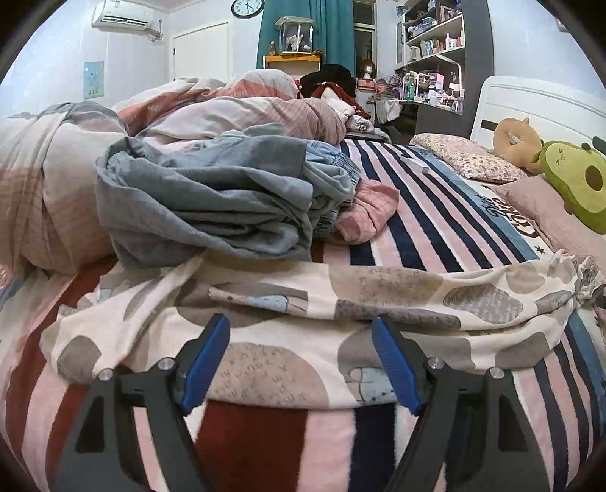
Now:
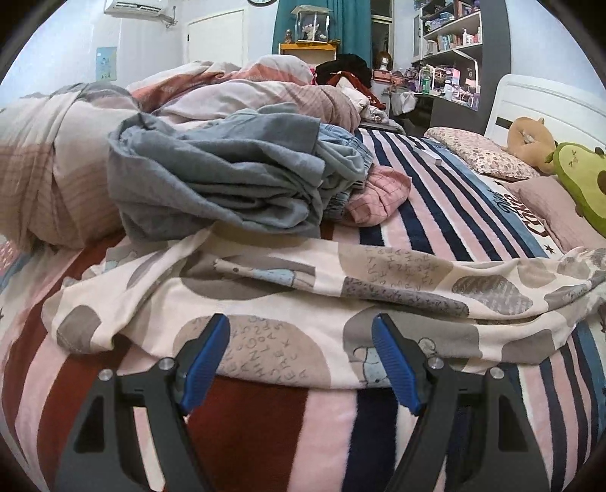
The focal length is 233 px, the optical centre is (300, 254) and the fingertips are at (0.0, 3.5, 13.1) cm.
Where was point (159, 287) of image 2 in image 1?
[155, 317]
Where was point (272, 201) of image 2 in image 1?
[261, 227]
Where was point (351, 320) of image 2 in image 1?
[345, 342]
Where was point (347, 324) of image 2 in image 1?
[342, 346]
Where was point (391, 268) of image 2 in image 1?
[381, 287]
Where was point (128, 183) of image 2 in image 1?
[117, 212]
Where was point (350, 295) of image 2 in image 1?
[343, 317]
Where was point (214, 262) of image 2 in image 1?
[208, 291]
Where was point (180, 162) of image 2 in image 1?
[168, 192]
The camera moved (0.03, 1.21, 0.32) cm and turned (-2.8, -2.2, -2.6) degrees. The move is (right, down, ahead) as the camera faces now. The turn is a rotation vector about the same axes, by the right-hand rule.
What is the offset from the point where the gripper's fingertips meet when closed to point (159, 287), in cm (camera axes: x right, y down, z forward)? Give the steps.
Match in image 1: (155, 317)
Lens distortion: too large to triangulate
Depth by eye ≈ 17.2 cm
Right of the camera ≈ -12.2 cm
Down from the camera ≈ 2.8 cm
Offset = (right, down, depth) - fingertips = (-12.2, 2.8, 17.2) - (0.0, 3.5, 13.1) = (-12.2, -0.7, 4.1) cm
Would closing now pinch that exact spot? no
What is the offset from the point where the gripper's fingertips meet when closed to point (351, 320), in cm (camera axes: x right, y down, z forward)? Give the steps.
Match in image 1: (345, 342)
Lens distortion: too large to triangulate
Depth by eye ≈ 17.2 cm
Right of the camera ≈ 3.9 cm
Down from the camera ≈ 5.1 cm
Offset = (right, down, depth) - fingertips = (3.9, 5.1, 17.2) - (0.0, 3.5, 13.1) = (3.9, 1.6, 4.1) cm
Would closing now pinch that exact spot? no
